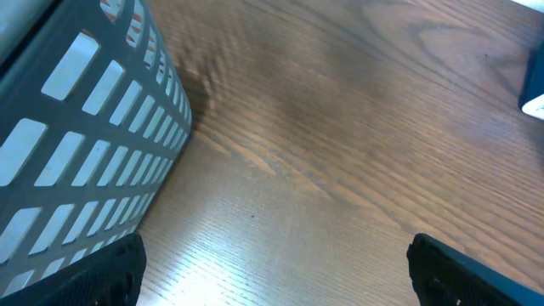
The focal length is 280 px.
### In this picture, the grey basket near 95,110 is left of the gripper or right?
left

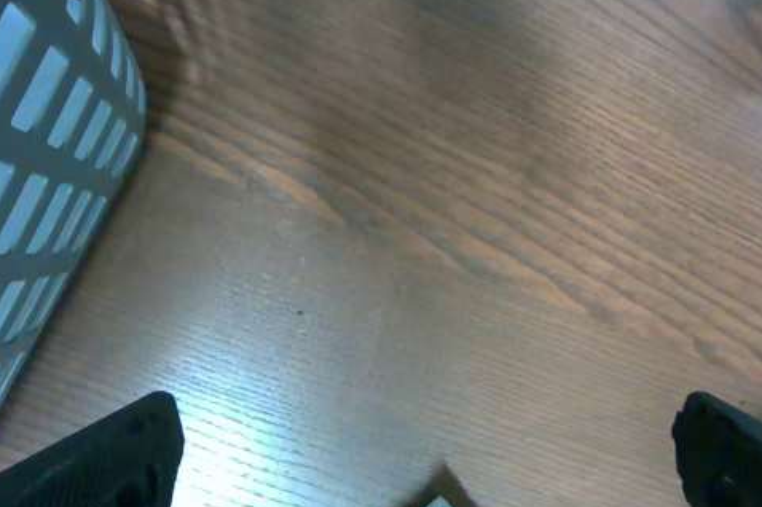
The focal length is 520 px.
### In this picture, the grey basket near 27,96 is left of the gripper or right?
left

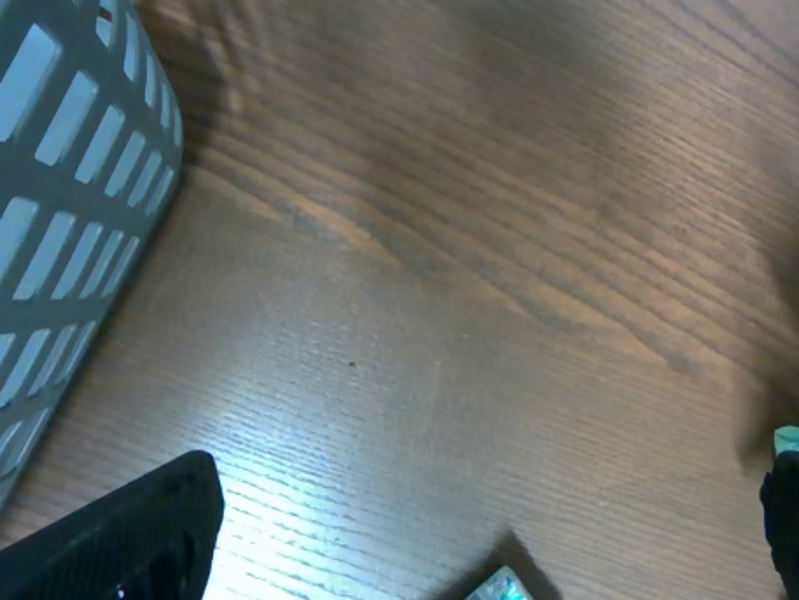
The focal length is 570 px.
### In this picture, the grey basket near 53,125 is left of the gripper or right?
left

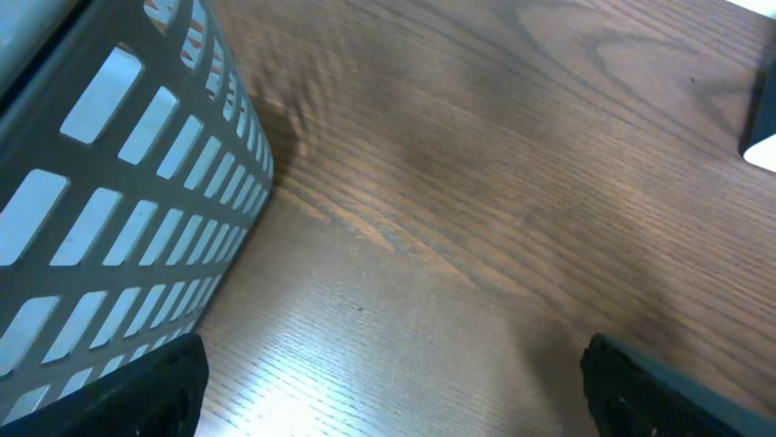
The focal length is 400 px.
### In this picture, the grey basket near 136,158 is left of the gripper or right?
left

